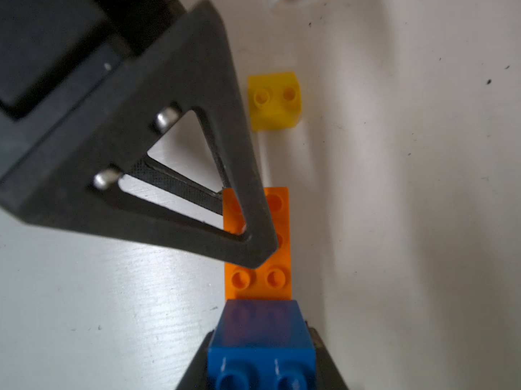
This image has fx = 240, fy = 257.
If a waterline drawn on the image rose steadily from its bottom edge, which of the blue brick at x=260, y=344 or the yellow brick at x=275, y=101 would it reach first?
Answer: The blue brick
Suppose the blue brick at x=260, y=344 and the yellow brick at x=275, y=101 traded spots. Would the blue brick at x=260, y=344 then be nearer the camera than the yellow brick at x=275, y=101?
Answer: No
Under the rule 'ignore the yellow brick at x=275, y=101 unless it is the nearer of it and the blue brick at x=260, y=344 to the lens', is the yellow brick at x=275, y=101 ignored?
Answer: Yes
